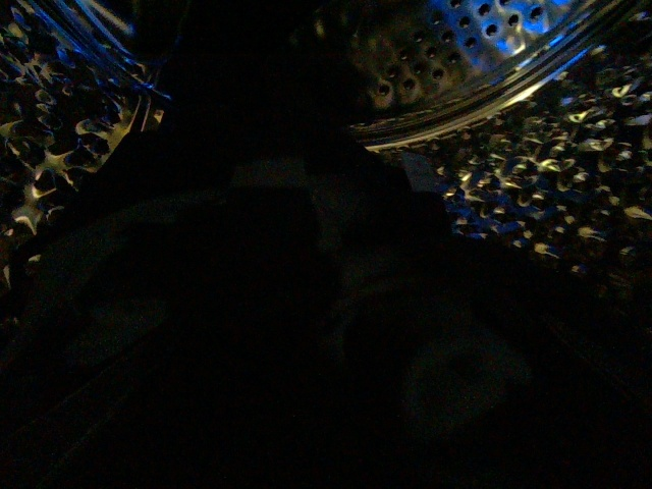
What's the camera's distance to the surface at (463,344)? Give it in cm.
9.2 cm
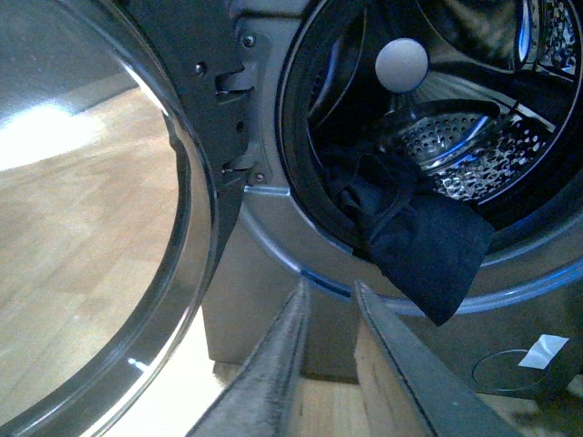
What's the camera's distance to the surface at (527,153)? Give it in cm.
53.3 cm
